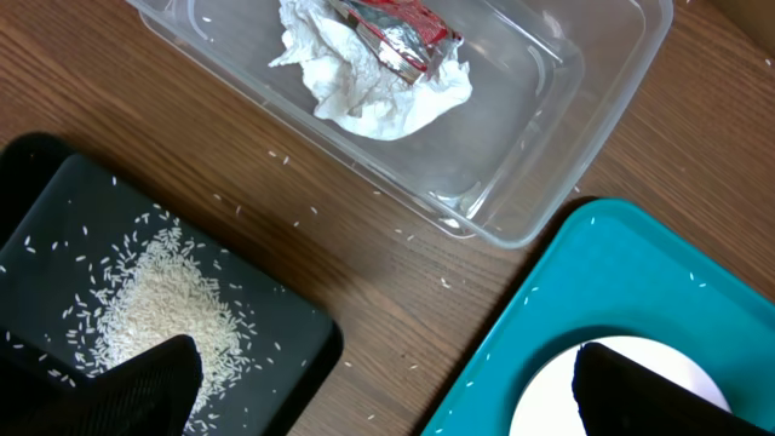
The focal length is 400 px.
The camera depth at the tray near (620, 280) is 35 cm.
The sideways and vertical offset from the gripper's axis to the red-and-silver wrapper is 1 cm right and 7 cm up.
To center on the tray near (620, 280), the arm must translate right.
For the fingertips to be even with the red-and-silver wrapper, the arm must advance 22 cm.
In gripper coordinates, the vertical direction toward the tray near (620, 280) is down.
